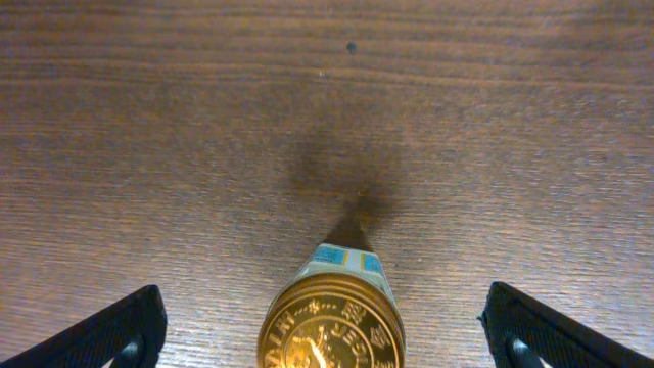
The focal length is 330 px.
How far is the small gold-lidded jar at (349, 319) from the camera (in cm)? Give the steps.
Physical size ≈ 3.6 cm
Opposite edges: (266, 319), (400, 319)
Size in pixels = 400 - 266 = 134 px
Depth = focal length · physical size / size in pixels = 330 · 3.6 / 134 = 8.9 cm
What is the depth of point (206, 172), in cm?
14.6
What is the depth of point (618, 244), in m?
0.126
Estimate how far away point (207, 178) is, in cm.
14.6
